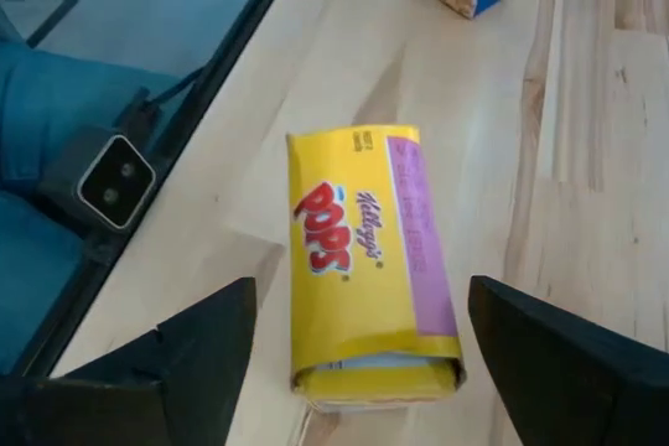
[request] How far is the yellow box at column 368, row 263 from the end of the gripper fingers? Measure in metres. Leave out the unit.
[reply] 0.017
